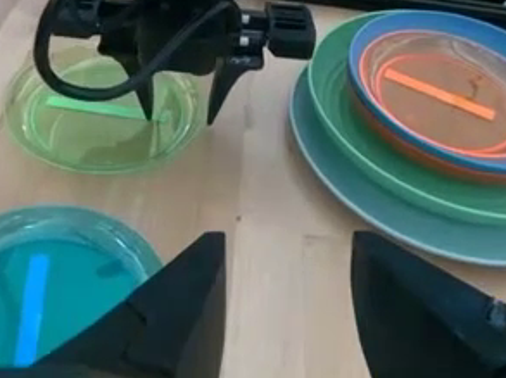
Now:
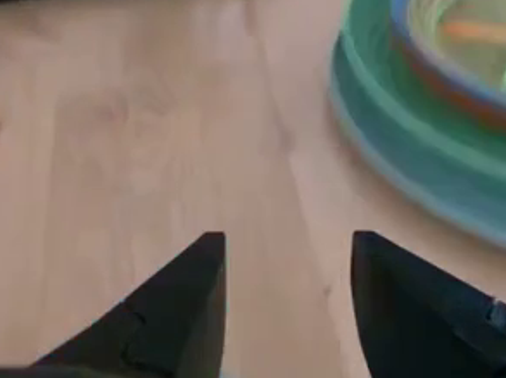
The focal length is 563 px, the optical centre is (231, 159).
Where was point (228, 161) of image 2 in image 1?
[201, 124]
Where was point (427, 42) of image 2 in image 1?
[363, 78]
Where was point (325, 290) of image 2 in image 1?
[234, 220]
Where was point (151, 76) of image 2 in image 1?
hidden
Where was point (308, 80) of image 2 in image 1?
[279, 87]
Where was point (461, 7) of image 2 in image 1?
[402, 63]
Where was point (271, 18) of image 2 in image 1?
hidden
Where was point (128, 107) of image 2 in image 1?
hidden
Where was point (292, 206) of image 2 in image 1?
[233, 164]
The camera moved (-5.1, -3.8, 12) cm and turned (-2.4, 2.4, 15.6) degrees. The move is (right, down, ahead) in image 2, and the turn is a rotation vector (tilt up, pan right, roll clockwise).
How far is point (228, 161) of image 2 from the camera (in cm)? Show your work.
Same point in image 1: (201, 124)
Lens distortion: small
Without the rotation = (201, 124) rotated by (2.4, -2.4, -15.6) degrees = (166, 113)
Disparity in x = 166 - 228 = -62 px
Pixels from centre = 166 - 231 = -65 px
Depth = (focal length × move right - pixels from centre × move ahead) / disparity = (563 × (-5.1) - (-65) × 12) / (-62) = (-2871.3 - (-780)) / (-62) = -2091.3 / (-62) = 33.7 cm
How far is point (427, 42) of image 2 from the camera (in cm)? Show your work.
Same point in image 1: (363, 78)
Lens distortion: small
Without the rotation = (363, 78) rotated by (2.4, -2.4, -15.6) degrees = (310, 25)
Disparity in x = 310 - 427 = -117 px
Pixels from centre = 310 - 231 = 79 px
Depth = (focal length × move right - pixels from centre × move ahead) / disparity = (563 × (-5.1) - 79 × 12) / (-117) = (-2871.3 - 948) / (-117) = -3819.3 / (-117) = 32.6 cm
